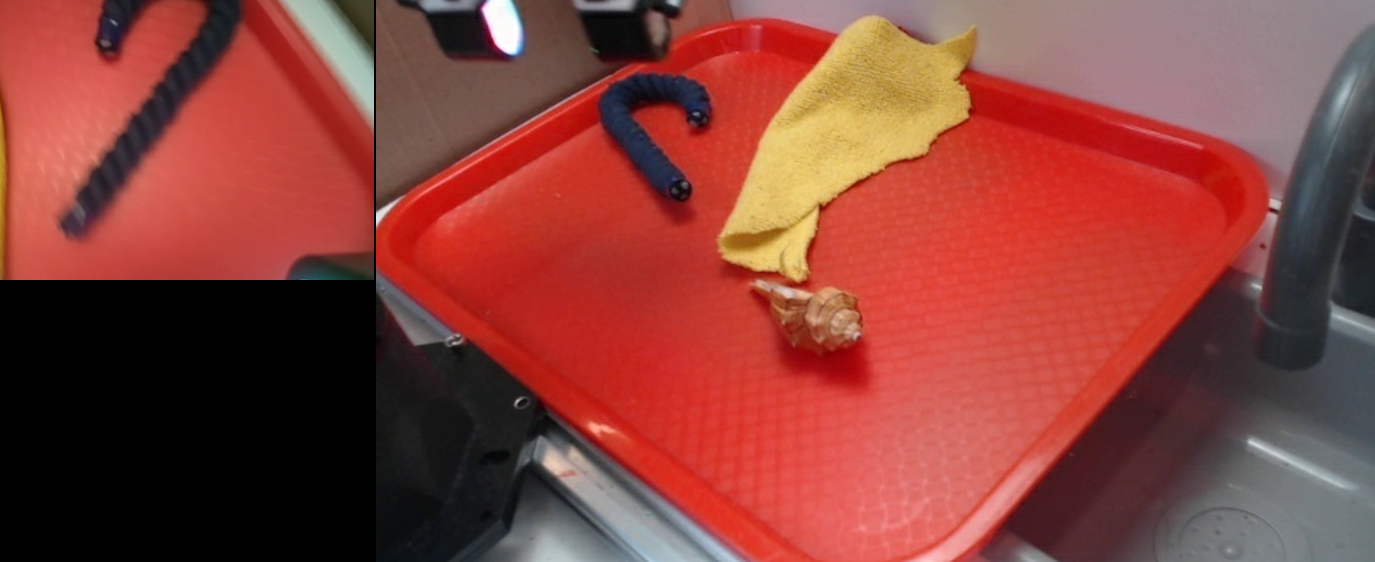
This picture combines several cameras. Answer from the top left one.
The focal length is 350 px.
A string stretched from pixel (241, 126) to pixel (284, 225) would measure six centimetres.
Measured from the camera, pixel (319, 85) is nineteen centimetres away.
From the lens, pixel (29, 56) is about seventeen centimetres away.
